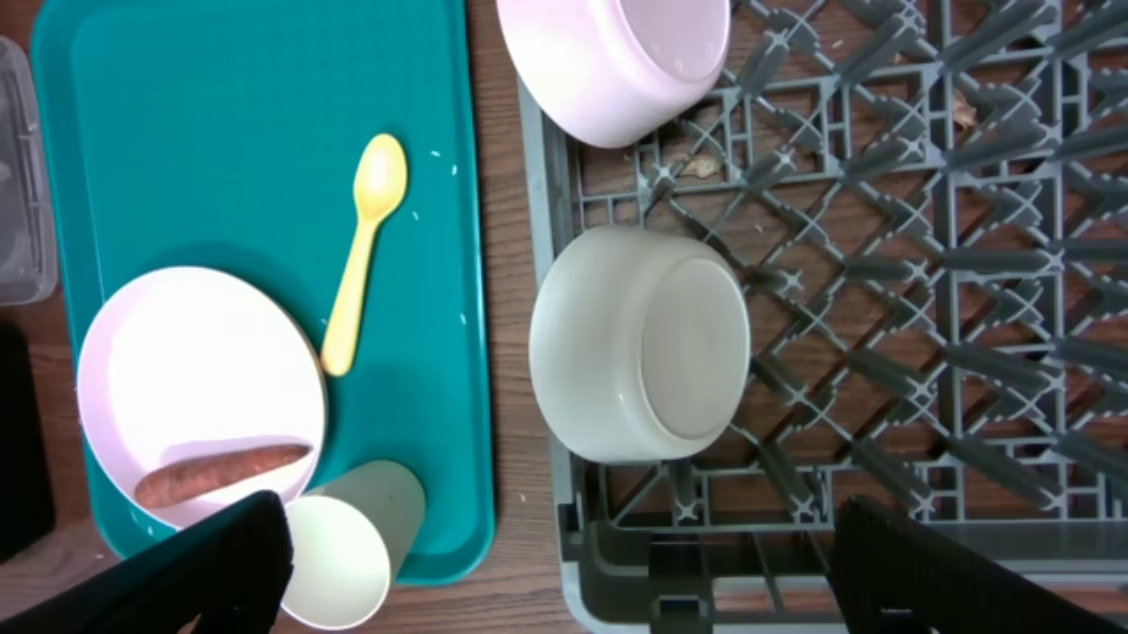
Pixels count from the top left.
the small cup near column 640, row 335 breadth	4.0 in
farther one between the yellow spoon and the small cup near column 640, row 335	the yellow spoon
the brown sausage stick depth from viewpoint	15.1 in
